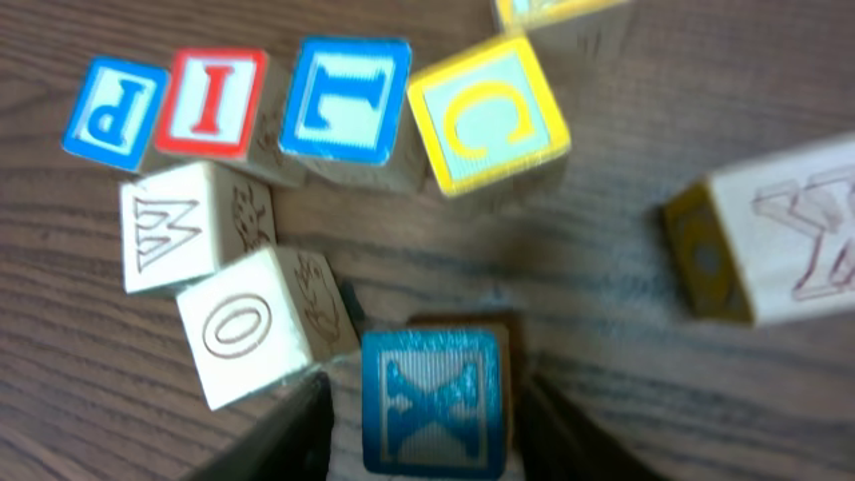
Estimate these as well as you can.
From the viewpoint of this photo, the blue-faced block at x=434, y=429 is 8.7 cm away.
